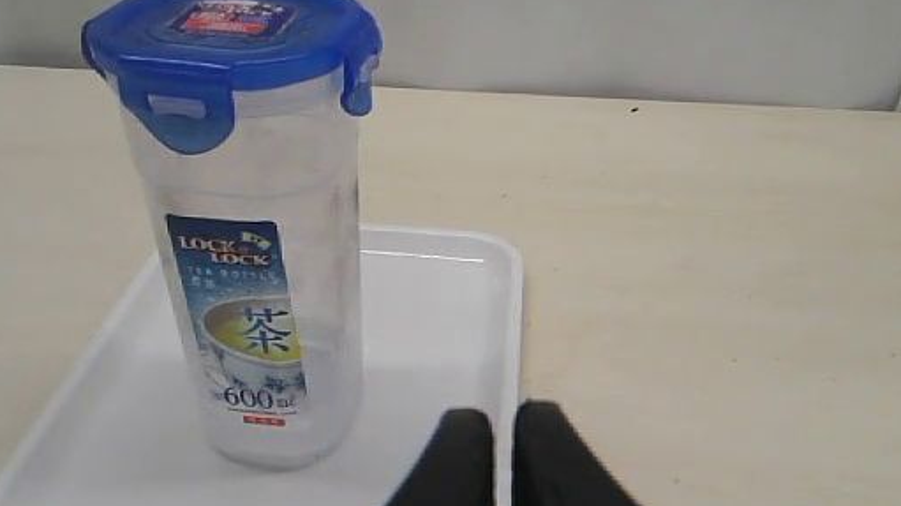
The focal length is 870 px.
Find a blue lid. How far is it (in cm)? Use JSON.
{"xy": [196, 41], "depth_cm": 25.9}
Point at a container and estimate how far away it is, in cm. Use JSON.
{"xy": [240, 76], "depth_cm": 24.7}
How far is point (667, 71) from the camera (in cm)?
70.5
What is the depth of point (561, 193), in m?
0.577
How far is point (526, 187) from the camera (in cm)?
58.3
